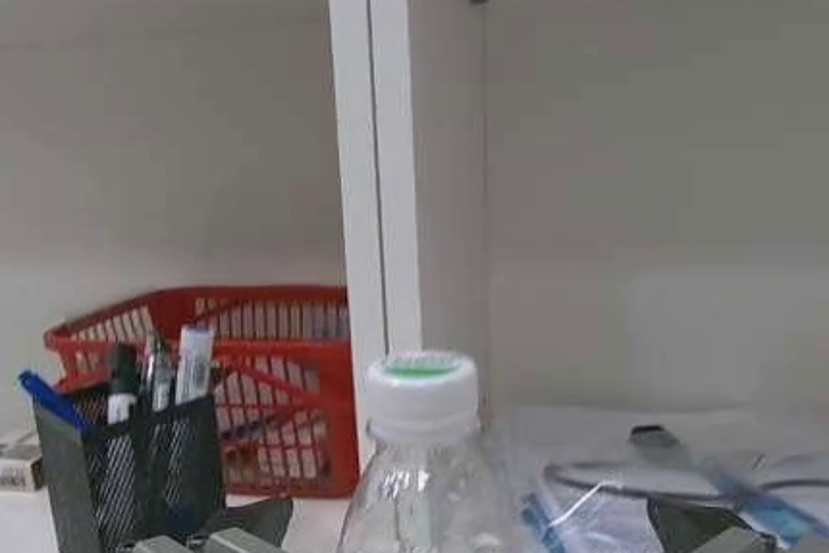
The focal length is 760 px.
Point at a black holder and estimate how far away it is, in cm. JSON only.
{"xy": [132, 480], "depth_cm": 38.0}
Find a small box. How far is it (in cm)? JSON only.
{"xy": [8, 465], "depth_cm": 54.0}
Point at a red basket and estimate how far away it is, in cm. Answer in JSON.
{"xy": [286, 422], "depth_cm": 49.4}
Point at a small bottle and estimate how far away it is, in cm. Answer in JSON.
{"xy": [428, 509], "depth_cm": 21.1}
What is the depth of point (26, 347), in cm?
72.2
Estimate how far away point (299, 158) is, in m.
0.62
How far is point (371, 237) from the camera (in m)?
0.38
